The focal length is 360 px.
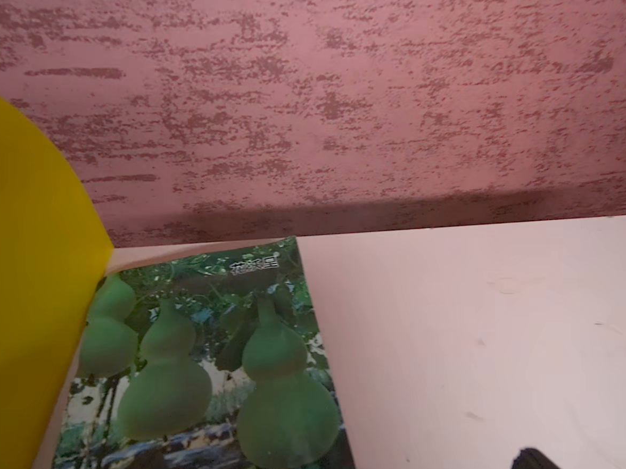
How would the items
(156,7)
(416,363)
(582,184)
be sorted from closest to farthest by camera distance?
(416,363) < (156,7) < (582,184)

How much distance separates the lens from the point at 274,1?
0.28m

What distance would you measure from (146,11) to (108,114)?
0.08 metres

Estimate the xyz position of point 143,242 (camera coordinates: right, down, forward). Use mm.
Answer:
(-178, 10, 397)

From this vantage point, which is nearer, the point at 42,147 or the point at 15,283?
the point at 15,283

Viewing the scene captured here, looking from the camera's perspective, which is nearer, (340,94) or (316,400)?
(316,400)

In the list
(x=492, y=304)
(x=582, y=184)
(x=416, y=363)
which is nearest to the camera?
(x=416, y=363)

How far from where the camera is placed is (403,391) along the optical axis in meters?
0.16

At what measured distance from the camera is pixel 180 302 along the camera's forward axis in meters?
0.20

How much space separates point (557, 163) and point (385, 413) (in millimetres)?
429

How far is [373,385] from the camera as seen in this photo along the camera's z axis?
163 millimetres

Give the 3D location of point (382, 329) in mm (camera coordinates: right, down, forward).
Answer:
(38, 48, 185)

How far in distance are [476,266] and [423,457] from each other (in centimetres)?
12.2

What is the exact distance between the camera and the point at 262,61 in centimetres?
30.7

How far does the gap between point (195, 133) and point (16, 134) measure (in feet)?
0.60

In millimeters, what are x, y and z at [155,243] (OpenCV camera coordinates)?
(-167, 11, 400)

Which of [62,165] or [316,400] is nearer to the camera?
[316,400]

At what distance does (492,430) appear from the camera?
146 mm

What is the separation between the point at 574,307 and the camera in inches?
7.80

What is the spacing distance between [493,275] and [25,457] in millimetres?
240

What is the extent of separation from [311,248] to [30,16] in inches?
9.45

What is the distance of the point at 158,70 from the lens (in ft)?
0.98

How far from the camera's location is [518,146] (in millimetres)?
411
